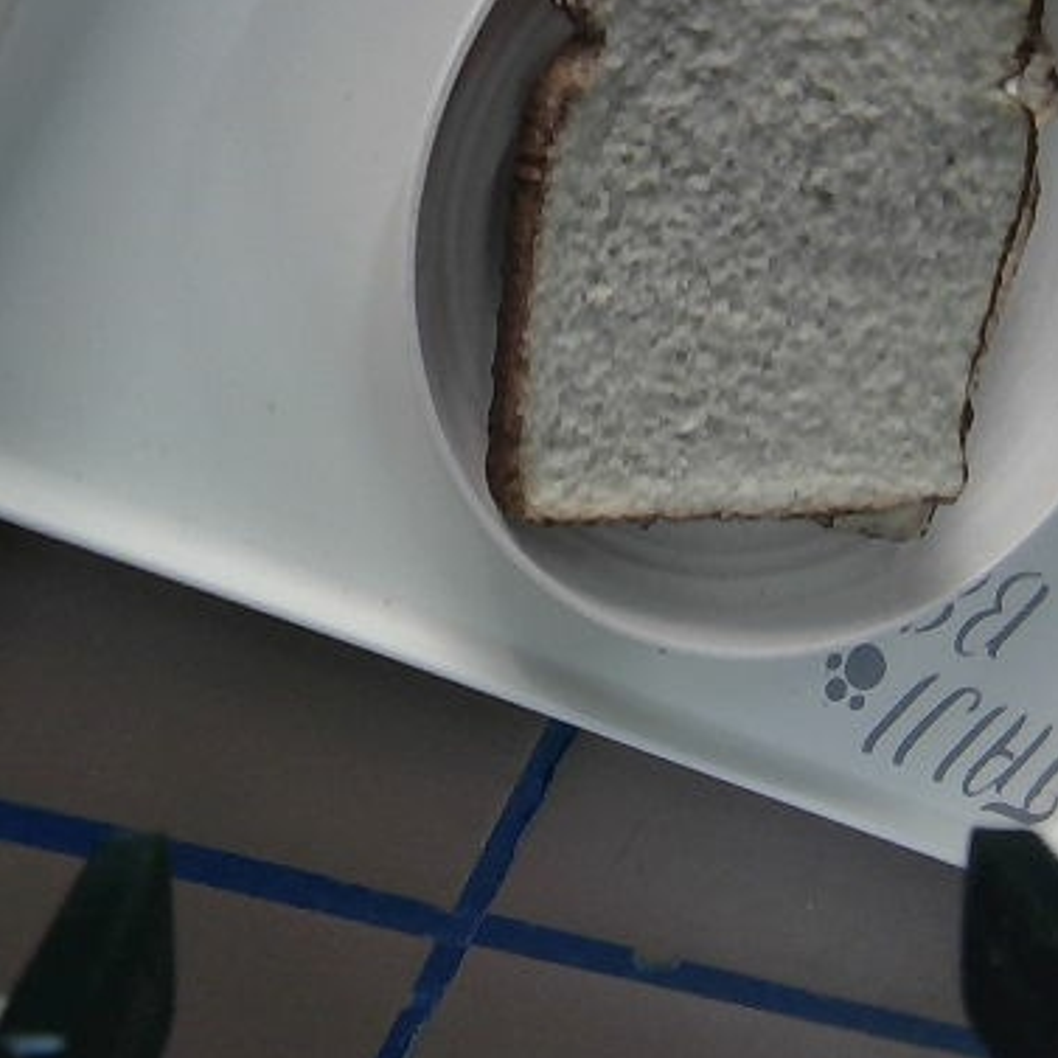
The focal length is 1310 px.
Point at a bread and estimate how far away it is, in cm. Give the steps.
Position in the image: (778, 141)
Endpoints: (511, 188), (1026, 228)
Apparent span = √((1026 - 511)² + (228 - 188)²) = 517 px
True span ≈ 10.3 cm
Distance = focal length × true span / apparent span = 1310 × 10.3 / 517 = 26.1 cm
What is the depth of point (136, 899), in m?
0.121
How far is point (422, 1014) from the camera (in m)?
0.323
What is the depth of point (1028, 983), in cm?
12.0
